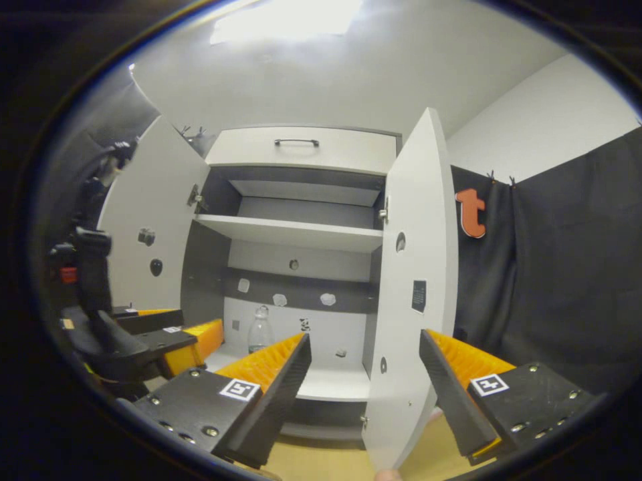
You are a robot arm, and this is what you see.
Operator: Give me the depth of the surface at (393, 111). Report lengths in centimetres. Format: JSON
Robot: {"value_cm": 161.7}
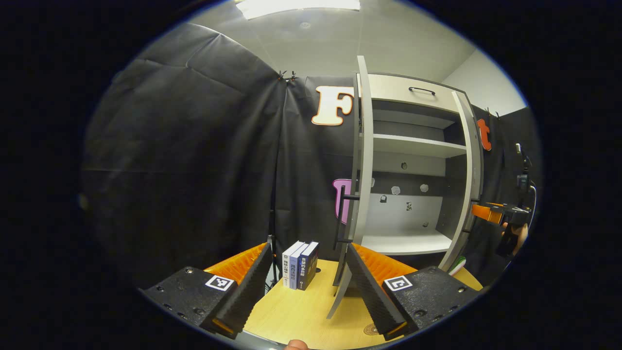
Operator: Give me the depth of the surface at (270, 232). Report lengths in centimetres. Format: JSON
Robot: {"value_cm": 82.9}
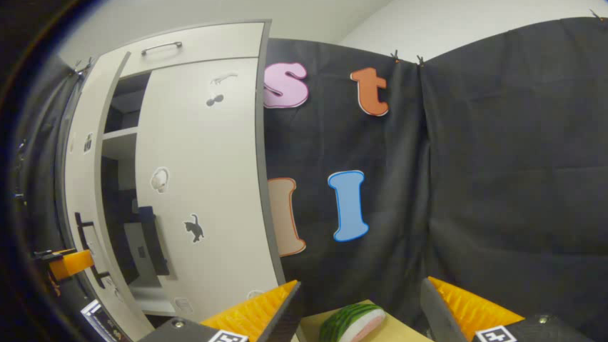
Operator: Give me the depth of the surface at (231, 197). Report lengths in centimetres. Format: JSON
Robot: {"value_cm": 40.9}
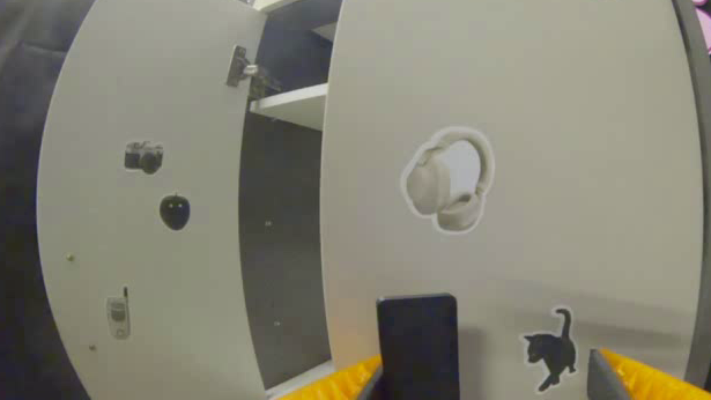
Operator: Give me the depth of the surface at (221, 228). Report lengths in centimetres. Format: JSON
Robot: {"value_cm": 43.3}
